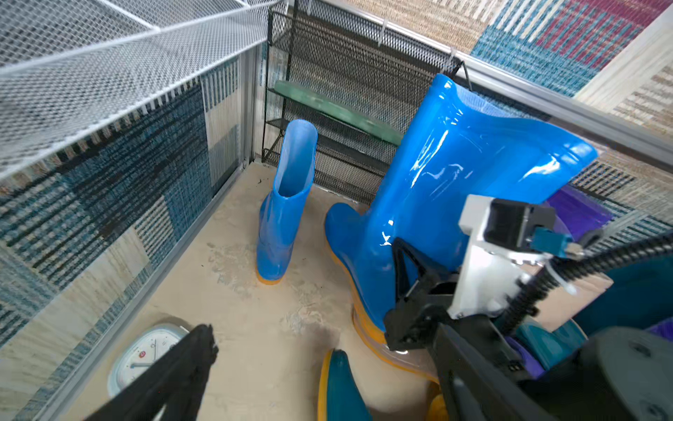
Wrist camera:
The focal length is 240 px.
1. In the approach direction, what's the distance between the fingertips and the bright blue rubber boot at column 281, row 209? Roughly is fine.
about 0.18 meters
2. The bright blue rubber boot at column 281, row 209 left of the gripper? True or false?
true
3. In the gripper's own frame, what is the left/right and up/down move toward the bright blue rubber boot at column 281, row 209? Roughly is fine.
left by 0.05 meters, down by 0.04 meters
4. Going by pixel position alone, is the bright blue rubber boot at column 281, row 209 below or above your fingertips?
above
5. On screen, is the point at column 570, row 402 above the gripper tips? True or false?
false
